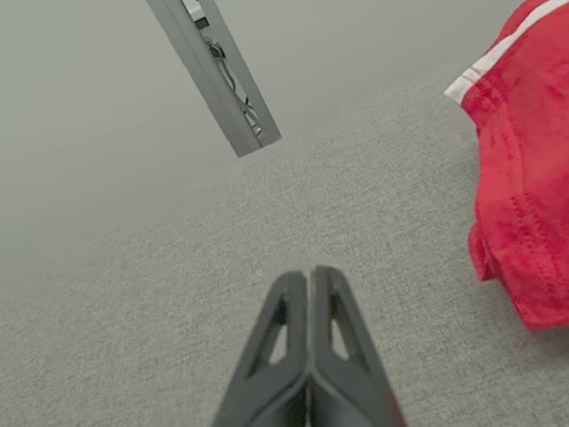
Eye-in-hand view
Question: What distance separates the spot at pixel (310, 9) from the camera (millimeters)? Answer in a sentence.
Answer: The picture puts the spot at pixel (310, 9) at a depth of 727 millimeters.

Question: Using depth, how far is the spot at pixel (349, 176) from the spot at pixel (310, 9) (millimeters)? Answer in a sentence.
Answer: As the crow flies, the spot at pixel (349, 176) to the spot at pixel (310, 9) is 449 millimeters.

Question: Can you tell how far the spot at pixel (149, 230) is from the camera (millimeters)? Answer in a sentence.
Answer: Measured from the camera, the spot at pixel (149, 230) is 404 millimeters away.

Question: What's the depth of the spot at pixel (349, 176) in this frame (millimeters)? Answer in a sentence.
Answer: The range from the camera to the spot at pixel (349, 176) is 342 millimeters.

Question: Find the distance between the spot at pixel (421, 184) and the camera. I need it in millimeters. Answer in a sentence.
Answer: The range from the camera to the spot at pixel (421, 184) is 304 millimeters.

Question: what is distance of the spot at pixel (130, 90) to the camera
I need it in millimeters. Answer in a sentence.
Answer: Seen from the camera, the spot at pixel (130, 90) lies at a depth of 758 millimeters.

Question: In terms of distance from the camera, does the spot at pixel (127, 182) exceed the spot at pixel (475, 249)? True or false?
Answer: True.

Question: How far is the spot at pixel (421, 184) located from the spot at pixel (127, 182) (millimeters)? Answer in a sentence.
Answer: The 3D distance between the spot at pixel (421, 184) and the spot at pixel (127, 182) comes to 587 millimeters.

